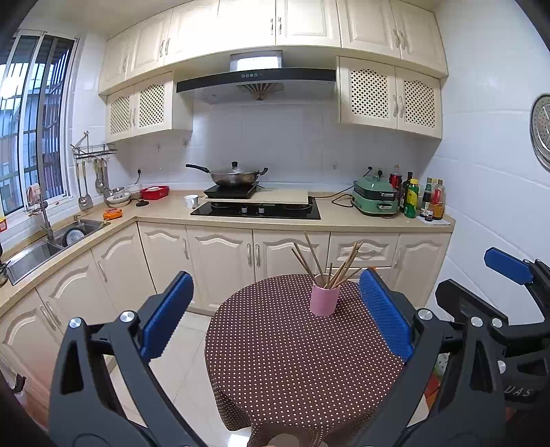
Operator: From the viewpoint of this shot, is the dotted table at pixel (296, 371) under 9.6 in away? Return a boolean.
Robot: False
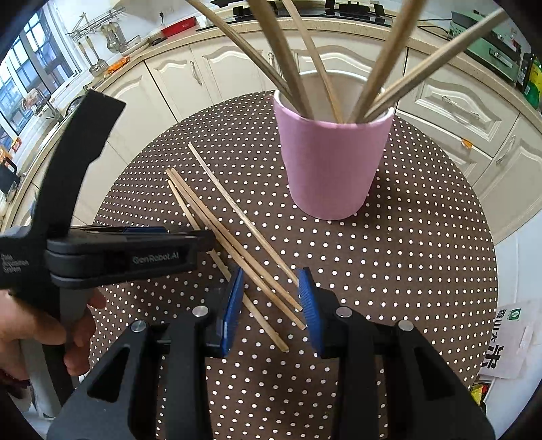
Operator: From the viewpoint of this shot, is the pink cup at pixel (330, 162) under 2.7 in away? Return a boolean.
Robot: False
